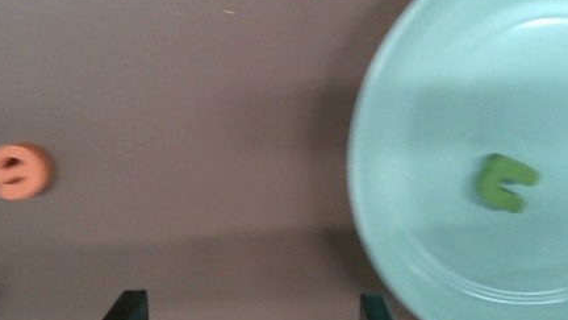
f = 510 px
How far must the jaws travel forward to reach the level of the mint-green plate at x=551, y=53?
Counting only the direction the gripper points, the mint-green plate at x=551, y=53 is ahead of the jaw tips by 3.0 in.
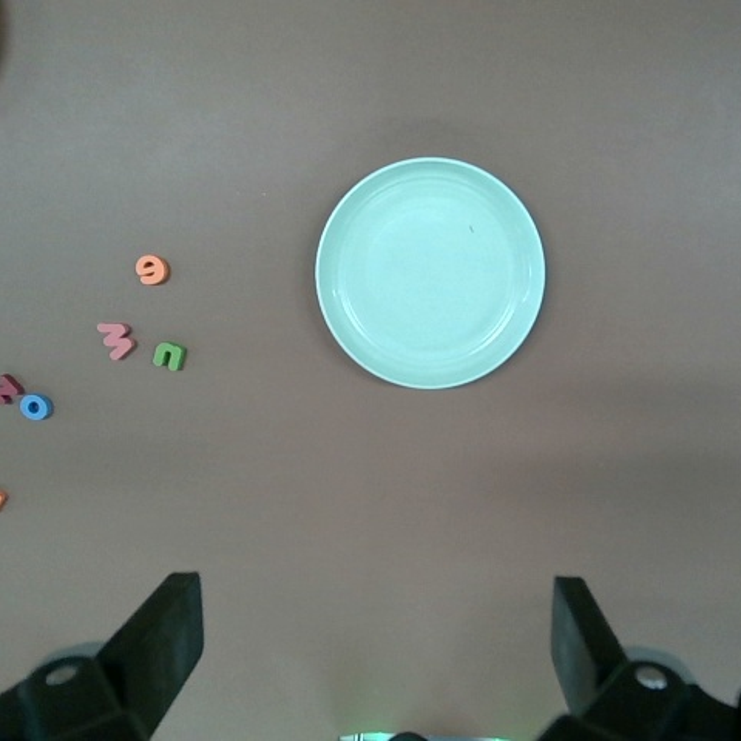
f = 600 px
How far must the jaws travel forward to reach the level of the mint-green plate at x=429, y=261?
Counting only the direction the gripper points, the mint-green plate at x=429, y=261 is ahead of the jaw tips by 15.3 in.
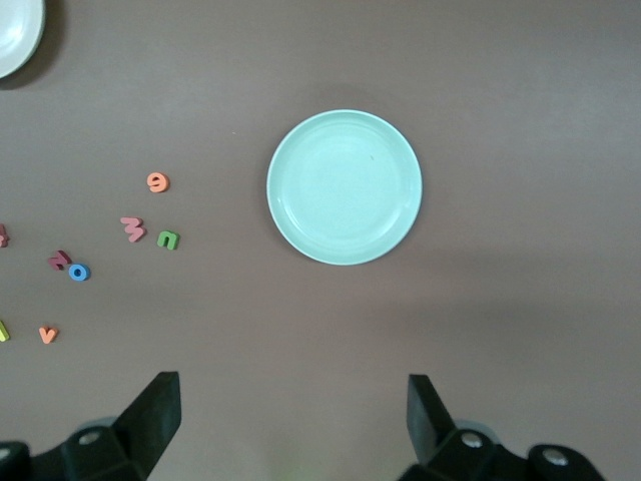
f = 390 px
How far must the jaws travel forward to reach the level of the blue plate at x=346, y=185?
Counting only the direction the gripper points, the blue plate at x=346, y=185 is ahead of the jaw tips by 14.5 in.
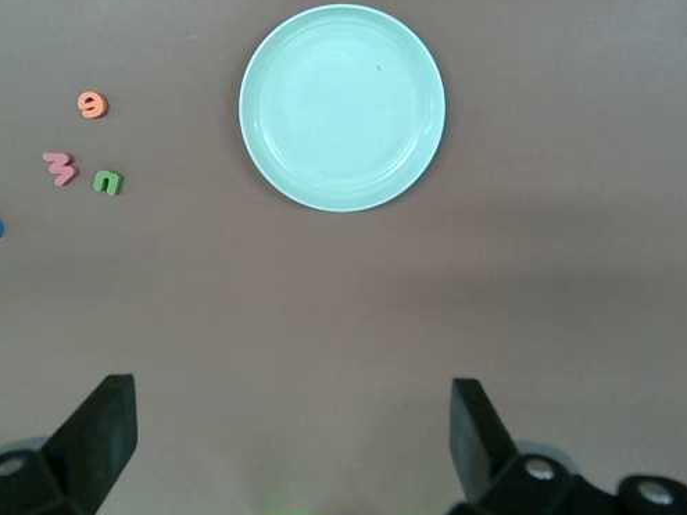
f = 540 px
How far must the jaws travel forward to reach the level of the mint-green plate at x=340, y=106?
Counting only the direction the gripper points, the mint-green plate at x=340, y=106 is ahead of the jaw tips by 15.3 in.
